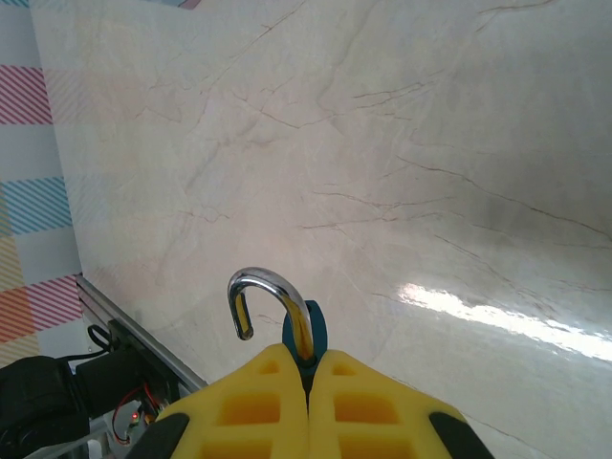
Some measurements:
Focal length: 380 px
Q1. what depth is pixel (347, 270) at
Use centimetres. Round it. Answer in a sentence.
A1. The range from the camera to pixel (347, 270) is 18 cm.

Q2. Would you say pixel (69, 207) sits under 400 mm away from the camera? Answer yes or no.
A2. no

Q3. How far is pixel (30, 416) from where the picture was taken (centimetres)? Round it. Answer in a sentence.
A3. The estimated depth of pixel (30, 416) from the camera is 34 cm.

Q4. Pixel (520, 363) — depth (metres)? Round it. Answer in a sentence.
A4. From the viewpoint of this photo, pixel (520, 363) is 0.13 m away.

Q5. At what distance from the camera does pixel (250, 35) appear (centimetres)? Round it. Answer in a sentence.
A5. The range from the camera to pixel (250, 35) is 19 cm.

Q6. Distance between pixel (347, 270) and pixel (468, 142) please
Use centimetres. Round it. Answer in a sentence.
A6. The direct distance between pixel (347, 270) and pixel (468, 142) works out to 8 cm.

